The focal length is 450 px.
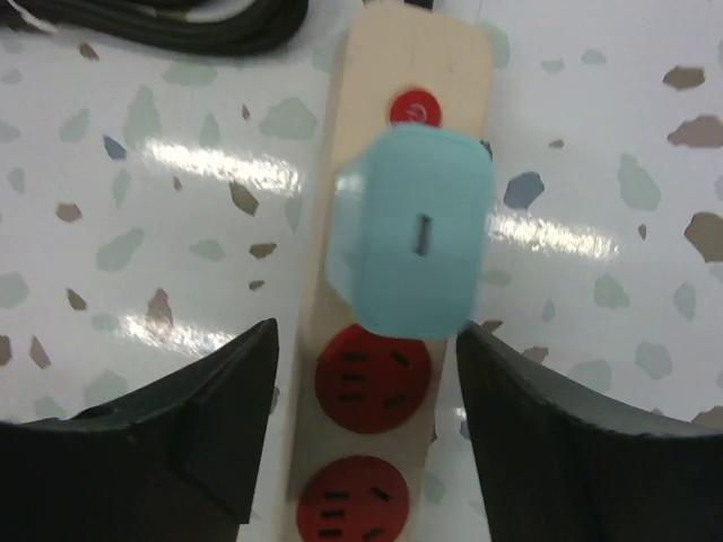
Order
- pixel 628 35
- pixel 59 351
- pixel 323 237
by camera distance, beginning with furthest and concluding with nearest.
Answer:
pixel 59 351 > pixel 628 35 > pixel 323 237

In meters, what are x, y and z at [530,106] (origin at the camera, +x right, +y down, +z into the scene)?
(0.059, -0.063, 0.162)

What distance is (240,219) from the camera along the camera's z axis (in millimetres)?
172

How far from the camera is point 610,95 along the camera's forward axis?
160mm

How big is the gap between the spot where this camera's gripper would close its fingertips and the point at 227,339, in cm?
6.2

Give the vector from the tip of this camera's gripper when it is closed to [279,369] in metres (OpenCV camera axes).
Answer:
(-0.034, 0.018, 0.026)

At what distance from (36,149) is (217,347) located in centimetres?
10.7

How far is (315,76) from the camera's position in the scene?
166 millimetres

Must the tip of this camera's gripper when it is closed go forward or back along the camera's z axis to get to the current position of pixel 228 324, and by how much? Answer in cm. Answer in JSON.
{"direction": "forward", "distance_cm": 2.6}

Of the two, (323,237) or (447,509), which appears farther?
(447,509)

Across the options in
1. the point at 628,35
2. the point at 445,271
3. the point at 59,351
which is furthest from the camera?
the point at 59,351

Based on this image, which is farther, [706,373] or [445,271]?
[706,373]

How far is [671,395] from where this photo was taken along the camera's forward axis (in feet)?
0.549

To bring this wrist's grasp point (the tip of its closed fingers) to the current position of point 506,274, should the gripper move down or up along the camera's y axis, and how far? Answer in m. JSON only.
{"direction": "up", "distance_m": 0.019}

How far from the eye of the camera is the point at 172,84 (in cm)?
16.9

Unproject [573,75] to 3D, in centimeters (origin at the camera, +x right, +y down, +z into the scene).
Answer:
(7.4, -7.4, 16.0)

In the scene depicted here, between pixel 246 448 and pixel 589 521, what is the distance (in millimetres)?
82

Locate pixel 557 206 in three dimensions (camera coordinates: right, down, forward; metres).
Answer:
(0.069, -0.027, 0.164)

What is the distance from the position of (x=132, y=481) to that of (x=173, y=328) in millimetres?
124

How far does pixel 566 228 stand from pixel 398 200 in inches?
3.65

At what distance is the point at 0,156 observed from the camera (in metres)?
0.176

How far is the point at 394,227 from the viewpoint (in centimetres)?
10.1

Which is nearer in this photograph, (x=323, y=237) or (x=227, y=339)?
(x=323, y=237)

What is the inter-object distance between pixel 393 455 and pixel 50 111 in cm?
18.5

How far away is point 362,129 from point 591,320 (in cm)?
11.0

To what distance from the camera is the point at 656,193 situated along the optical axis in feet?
0.530

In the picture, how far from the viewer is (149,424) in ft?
0.219
